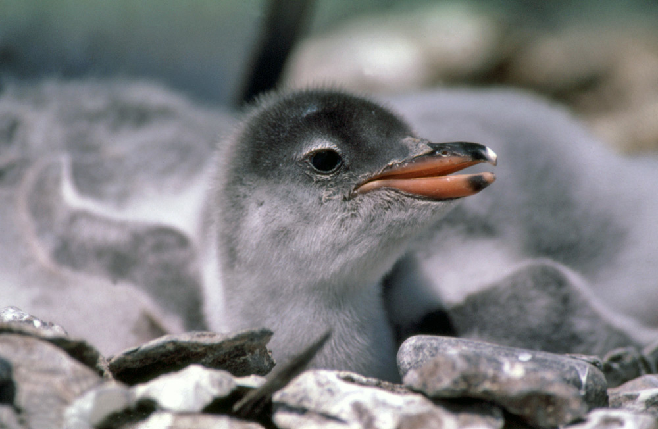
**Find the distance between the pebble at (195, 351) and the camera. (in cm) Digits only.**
25.6

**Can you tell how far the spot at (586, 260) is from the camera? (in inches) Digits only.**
14.2

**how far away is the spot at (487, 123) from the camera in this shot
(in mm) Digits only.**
379

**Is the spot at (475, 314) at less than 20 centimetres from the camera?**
No.

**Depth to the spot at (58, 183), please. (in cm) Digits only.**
38.0

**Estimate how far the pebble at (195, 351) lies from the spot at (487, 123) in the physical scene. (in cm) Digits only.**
17.5

